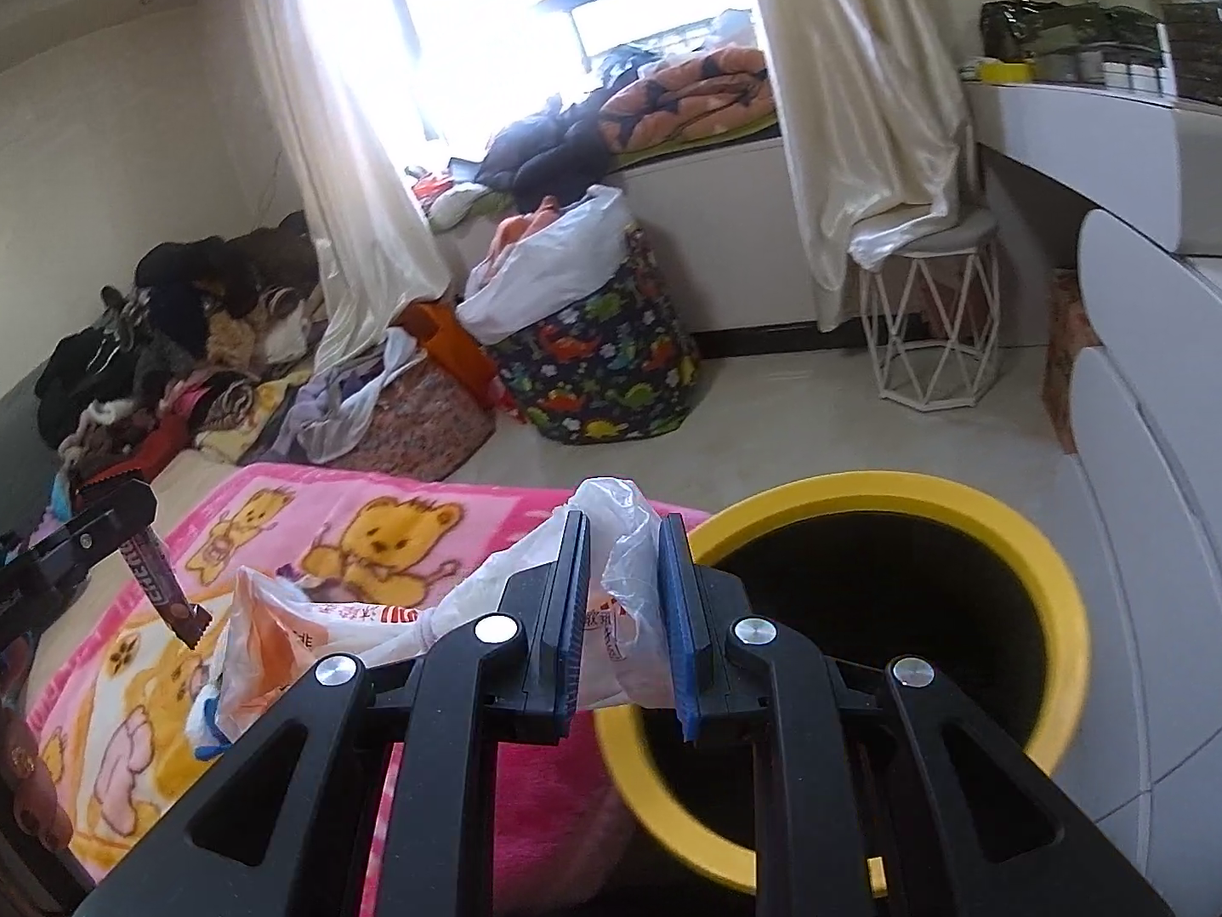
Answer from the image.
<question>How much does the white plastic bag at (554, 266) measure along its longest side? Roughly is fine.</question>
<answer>~0.50 meters</answer>
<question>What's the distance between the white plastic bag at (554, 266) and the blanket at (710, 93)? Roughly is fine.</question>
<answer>~0.64 meters</answer>
